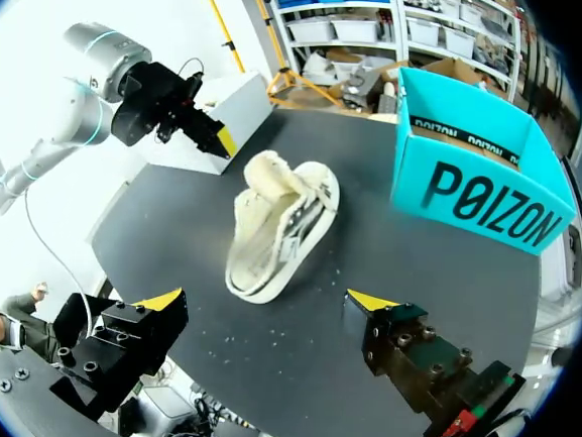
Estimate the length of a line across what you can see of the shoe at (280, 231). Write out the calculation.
Actual size ≈ 13.0 cm
Edges: (235, 220), (318, 241)
Size in the image = √((318 - 235)² + (241 - 220)²) = 86 px
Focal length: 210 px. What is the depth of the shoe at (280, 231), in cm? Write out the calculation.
Distance from the camera = focal length · actual size / size in the image = 210 · 13.0 / 86 = 31.7 cm
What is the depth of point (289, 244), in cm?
28.3
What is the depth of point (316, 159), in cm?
43.5
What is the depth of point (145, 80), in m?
0.184
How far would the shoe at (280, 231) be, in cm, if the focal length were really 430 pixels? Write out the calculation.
Distance from the camera = focal length · actual size / size in the image = 430 · 13.0 / 86 = 65.0 cm
